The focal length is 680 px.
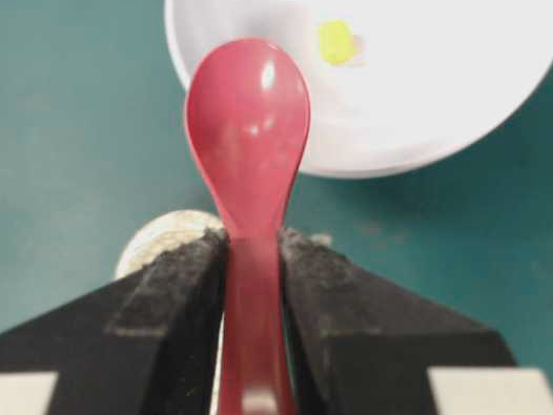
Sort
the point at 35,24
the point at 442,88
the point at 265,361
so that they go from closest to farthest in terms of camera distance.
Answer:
the point at 265,361
the point at 442,88
the point at 35,24

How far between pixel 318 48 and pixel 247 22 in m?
0.035

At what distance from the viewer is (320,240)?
0.317 metres

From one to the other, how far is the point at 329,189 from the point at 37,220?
14.6cm

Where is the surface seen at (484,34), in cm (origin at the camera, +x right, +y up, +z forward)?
(9.1, 7.6, 30.2)

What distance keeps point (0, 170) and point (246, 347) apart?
24.6cm

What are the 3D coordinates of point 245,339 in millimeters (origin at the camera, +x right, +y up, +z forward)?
(-7, -29, 150)

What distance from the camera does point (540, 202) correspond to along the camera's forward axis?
30.4 cm

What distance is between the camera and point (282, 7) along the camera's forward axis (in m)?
0.328

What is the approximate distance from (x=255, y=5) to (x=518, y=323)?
18.6cm

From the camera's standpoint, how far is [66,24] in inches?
14.51

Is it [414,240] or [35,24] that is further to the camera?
[35,24]

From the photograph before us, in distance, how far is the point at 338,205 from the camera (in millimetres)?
320

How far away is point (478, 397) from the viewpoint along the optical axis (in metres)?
0.076

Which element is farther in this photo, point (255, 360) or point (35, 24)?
point (35, 24)

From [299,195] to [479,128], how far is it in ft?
0.328

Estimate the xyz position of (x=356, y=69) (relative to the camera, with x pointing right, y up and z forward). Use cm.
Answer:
(3.7, 6.4, 31.8)

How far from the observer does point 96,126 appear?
348mm

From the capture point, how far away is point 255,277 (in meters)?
0.157

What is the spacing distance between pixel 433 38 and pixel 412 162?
0.095 meters

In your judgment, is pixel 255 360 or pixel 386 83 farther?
pixel 386 83

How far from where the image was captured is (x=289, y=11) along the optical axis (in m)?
0.329

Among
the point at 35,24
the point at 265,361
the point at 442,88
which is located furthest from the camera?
the point at 35,24
